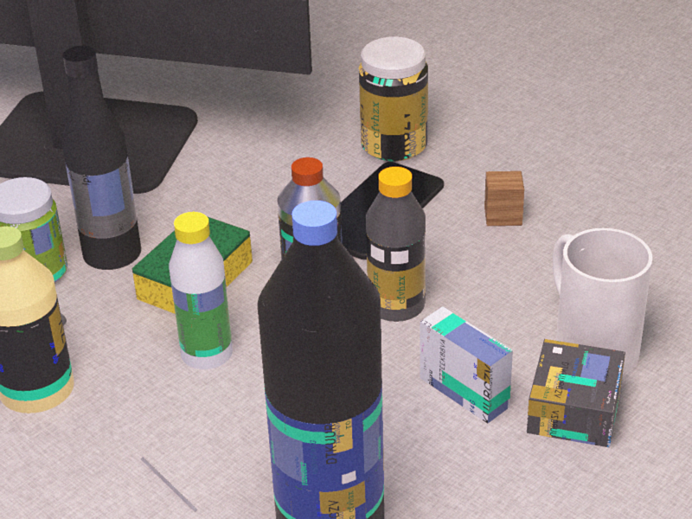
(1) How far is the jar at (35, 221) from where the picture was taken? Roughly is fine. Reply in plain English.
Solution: The jar at (35, 221) lies at roughly 4 feet from the camera.
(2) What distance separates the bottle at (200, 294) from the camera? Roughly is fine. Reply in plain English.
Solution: The image puts the bottle at (200, 294) at a depth of 4 feet.
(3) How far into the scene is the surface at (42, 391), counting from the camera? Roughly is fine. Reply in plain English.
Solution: The depth of the surface at (42, 391) is 4 feet.
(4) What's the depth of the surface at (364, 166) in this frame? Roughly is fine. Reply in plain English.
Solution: Measured from the camera, the surface at (364, 166) is 5 feet away.
